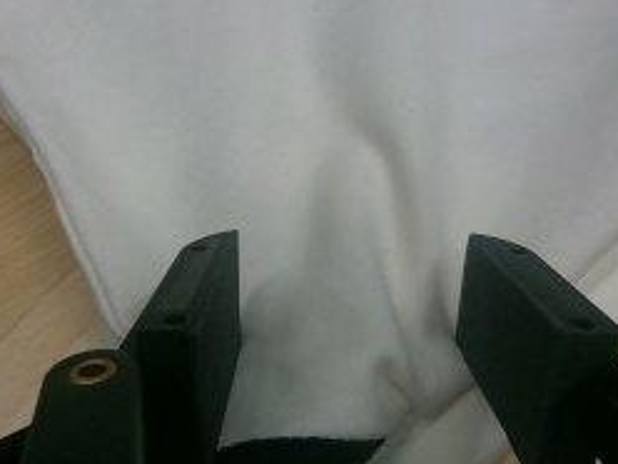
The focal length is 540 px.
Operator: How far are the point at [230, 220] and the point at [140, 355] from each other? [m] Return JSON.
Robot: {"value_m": 0.050}
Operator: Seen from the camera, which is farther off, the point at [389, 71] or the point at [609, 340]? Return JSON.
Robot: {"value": "point at [389, 71]"}
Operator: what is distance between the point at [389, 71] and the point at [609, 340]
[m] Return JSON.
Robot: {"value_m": 0.090}
